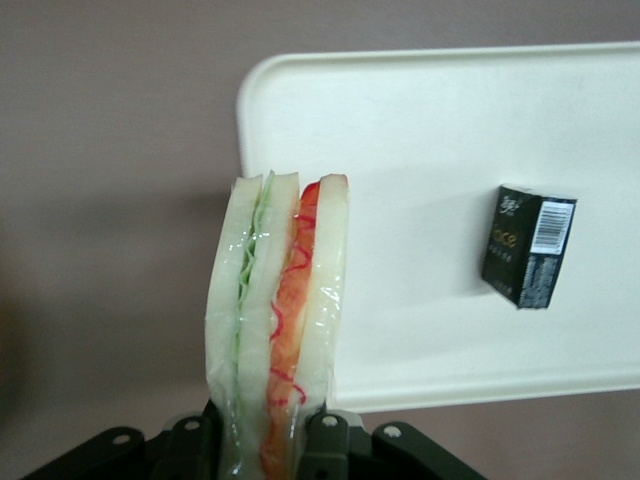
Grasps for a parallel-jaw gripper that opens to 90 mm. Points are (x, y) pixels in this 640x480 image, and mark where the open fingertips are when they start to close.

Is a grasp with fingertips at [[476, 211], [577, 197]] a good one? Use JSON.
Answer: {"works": true}

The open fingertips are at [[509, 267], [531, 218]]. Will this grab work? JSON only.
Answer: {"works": false, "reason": "too_narrow"}

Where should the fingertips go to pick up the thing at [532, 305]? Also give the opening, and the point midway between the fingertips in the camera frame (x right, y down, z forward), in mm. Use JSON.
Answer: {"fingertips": [[497, 299], [545, 181]], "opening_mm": 88, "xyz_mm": [138, -1, 270]}

